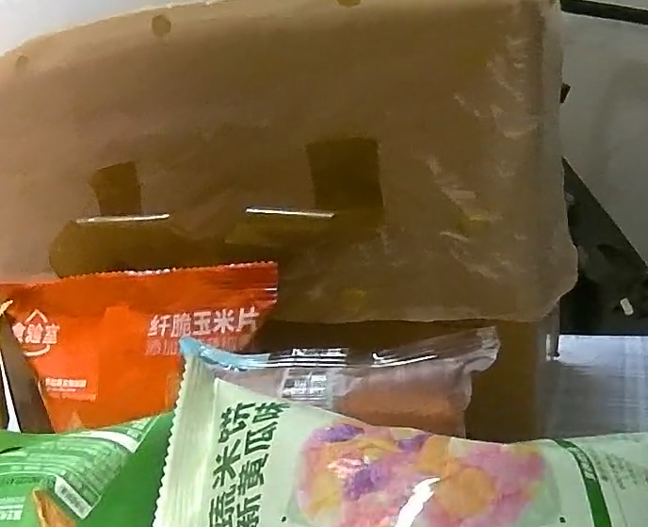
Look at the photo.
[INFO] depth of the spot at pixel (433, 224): 10.5 in
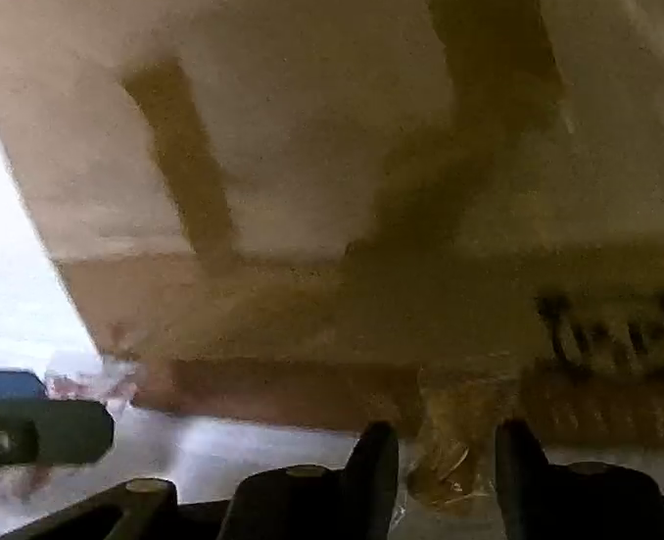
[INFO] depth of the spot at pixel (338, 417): 11.1 in
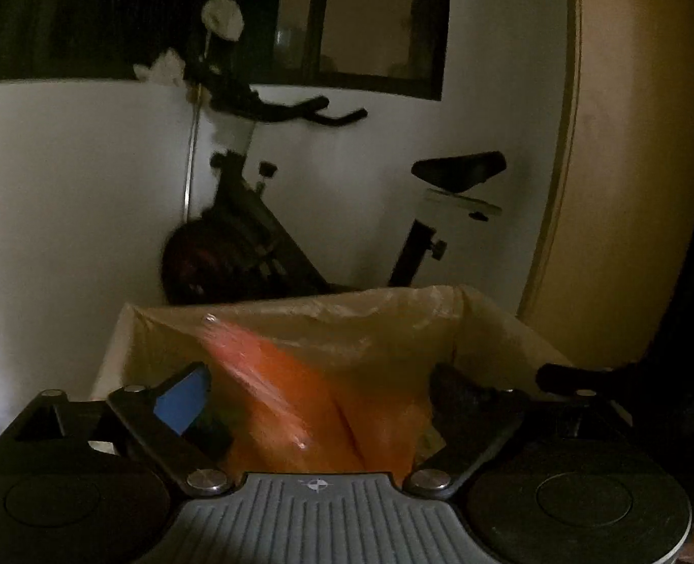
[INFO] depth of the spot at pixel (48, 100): 27.2 in
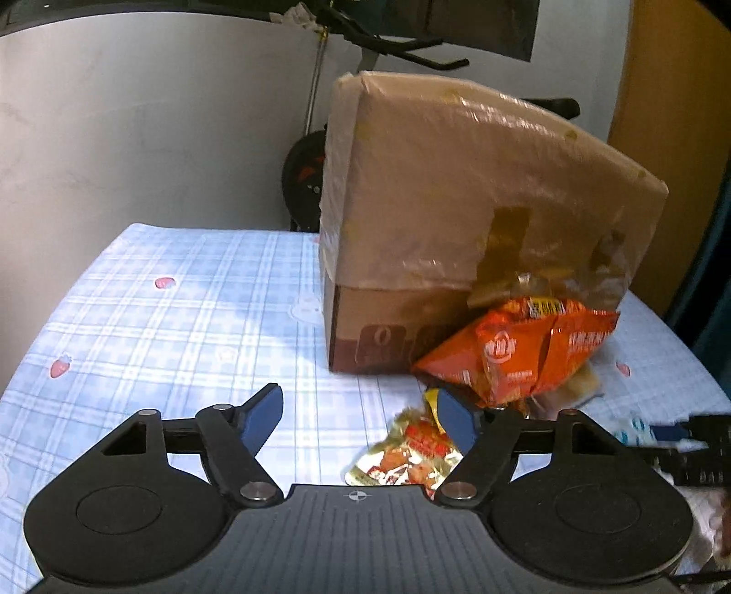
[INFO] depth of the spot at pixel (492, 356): 8.1 in
